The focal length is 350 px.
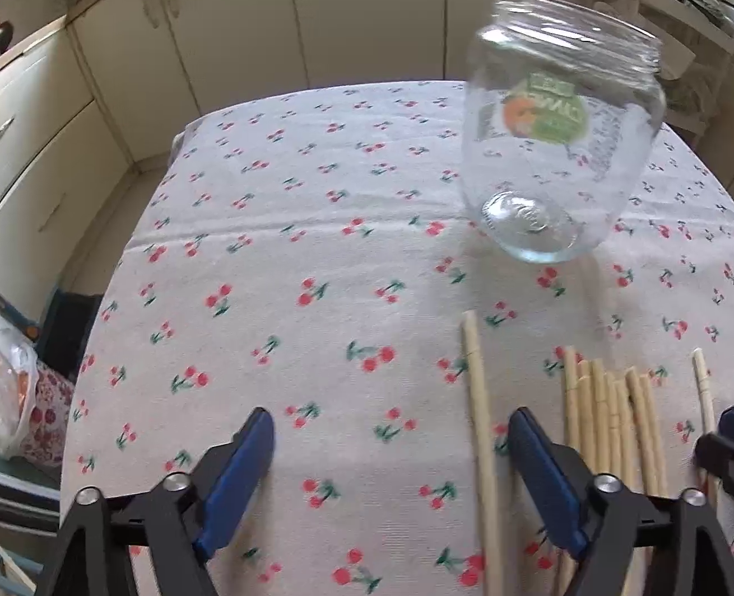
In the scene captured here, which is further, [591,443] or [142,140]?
[142,140]

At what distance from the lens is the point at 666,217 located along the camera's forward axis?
0.549ft

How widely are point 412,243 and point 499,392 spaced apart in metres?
0.083

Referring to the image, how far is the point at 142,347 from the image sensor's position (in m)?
0.147

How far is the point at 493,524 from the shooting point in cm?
9.4

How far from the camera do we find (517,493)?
99mm

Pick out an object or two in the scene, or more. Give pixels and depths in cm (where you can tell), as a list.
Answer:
- empty glass jar (560, 141)
- cherry-print tablecloth (335, 237): 17.4 cm

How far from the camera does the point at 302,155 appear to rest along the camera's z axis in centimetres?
22.3

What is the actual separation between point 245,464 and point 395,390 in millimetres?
63

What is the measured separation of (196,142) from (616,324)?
13.09 inches

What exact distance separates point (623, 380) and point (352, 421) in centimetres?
11.6

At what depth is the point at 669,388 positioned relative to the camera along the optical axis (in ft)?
0.358

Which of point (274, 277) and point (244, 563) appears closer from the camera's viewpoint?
point (244, 563)

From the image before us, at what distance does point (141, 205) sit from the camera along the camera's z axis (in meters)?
0.965

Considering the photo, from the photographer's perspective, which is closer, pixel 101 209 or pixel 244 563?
pixel 244 563

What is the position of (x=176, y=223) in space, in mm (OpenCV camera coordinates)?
(-123, -50, 196)

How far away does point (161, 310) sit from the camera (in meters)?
0.158

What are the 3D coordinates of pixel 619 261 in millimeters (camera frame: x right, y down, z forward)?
(137, -23, 151)
